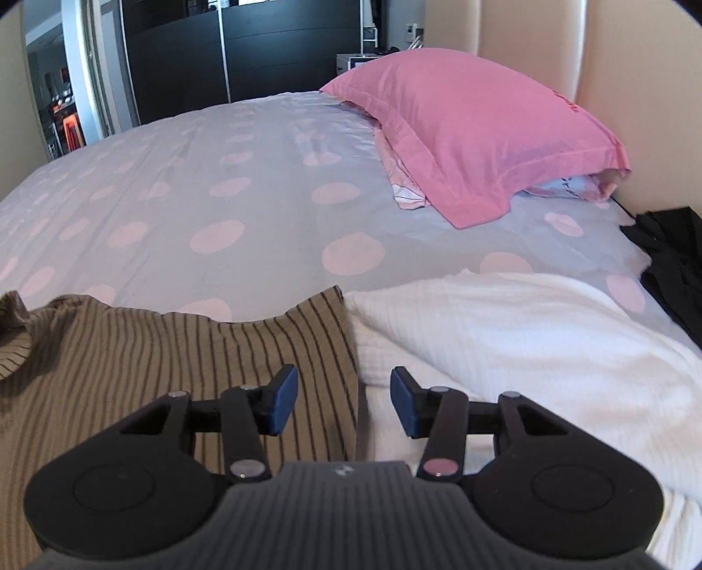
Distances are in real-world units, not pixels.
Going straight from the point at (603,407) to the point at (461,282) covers 144 millimetres.
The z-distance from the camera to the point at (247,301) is 309 millimetres.
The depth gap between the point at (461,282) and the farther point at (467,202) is 164 millimetres.
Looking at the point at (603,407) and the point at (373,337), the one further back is the point at (373,337).
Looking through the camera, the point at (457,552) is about 33 millimetres away.
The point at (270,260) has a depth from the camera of 350 millimetres.
